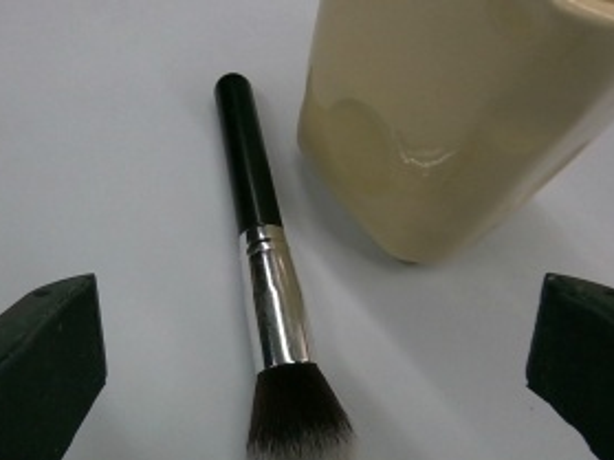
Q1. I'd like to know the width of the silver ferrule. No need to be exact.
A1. about 2 centimetres

